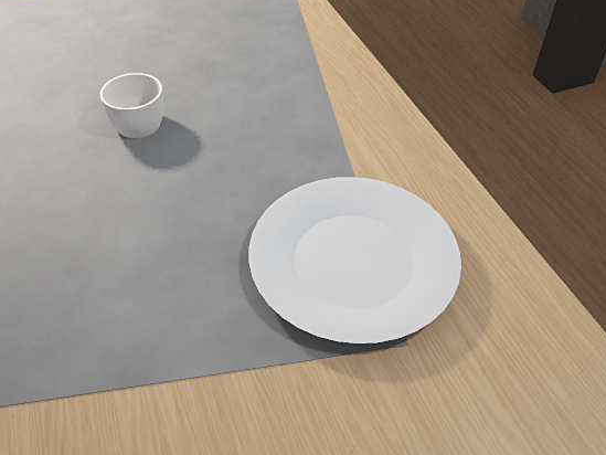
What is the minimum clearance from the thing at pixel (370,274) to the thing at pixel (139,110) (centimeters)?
18 cm
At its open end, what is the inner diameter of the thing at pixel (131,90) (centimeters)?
6 cm
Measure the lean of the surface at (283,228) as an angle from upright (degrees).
74°
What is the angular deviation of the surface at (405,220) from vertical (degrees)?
71°
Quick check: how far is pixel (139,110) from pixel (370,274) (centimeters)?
30 cm
